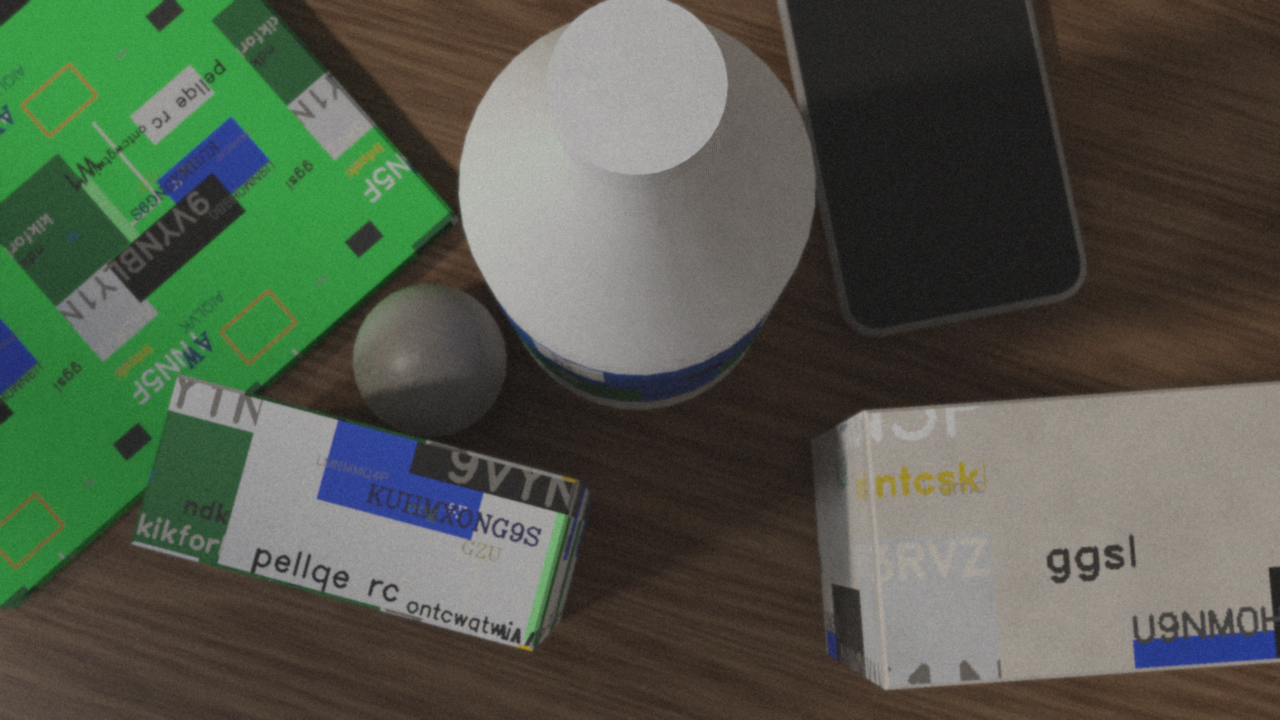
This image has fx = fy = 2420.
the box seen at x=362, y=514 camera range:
51.9 cm.
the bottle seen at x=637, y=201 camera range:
43.2 cm.
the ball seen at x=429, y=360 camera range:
65.5 cm.
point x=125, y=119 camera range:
69.1 cm.
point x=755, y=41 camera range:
70.5 cm.
